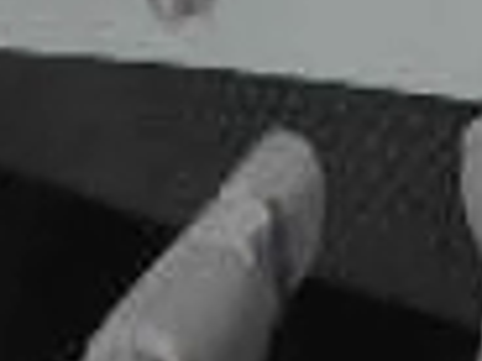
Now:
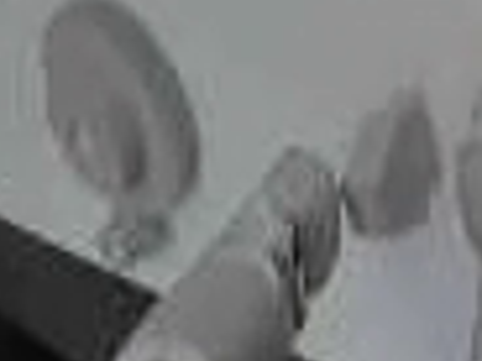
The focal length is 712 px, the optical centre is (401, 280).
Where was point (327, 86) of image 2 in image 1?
out of view
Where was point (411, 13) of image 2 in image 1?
out of view
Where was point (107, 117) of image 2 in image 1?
out of view
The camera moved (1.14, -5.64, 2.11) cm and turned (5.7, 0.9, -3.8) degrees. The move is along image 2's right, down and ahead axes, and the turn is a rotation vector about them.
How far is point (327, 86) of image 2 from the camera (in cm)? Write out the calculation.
Same point in image 1: out of view, so can't triangulate
Depth by eye ≈ 17.1 cm
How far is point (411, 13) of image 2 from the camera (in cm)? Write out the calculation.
Same point in image 1: out of view, so can't triangulate
Depth by eye ≈ 14.7 cm
